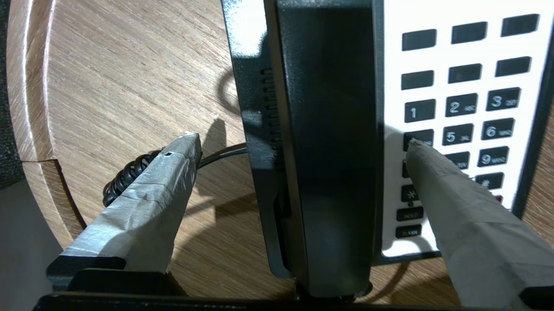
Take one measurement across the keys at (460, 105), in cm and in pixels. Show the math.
Actual span ≈ 1.5 cm
Endpoints: (446, 107), (476, 103)
Span in the image = √((476 - 446)² + (107 - 103)²) = 30 px
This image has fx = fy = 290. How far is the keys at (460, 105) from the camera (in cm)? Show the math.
Depth = focal length × actual span / span in the image = 290 × 1.5 / 30 = 14.5 cm
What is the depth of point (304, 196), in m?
0.124
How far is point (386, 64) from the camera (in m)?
0.138
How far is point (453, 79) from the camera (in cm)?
14.0
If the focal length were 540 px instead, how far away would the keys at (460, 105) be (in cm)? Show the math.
Depth = focal length × actual span / span in the image = 540 × 1.5 / 30 = 27.0 cm
